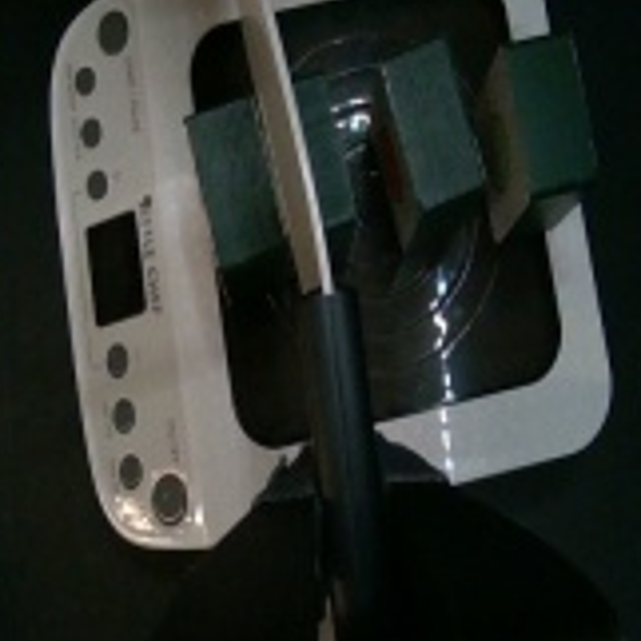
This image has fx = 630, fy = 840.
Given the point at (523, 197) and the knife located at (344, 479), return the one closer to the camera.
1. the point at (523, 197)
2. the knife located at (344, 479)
2
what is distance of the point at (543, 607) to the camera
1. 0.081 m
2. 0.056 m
1
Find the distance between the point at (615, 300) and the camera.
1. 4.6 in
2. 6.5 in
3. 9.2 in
3
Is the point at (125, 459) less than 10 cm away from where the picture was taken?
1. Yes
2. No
2
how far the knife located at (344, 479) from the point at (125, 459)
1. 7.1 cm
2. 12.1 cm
2
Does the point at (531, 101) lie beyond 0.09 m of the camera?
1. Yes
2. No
1
